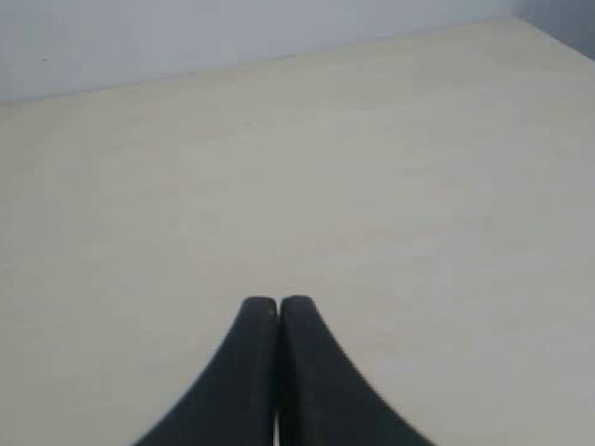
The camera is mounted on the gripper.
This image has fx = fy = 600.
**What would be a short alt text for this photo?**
Dark gripper over a bare, pale surface

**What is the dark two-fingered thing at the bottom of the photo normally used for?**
It is used for gripping and picking up objects.

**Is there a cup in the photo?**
No, there is no cup in view.

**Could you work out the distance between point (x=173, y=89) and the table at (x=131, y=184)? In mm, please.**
Approximately 172 mm.

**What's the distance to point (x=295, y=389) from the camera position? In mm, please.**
I'd say 88 mm.

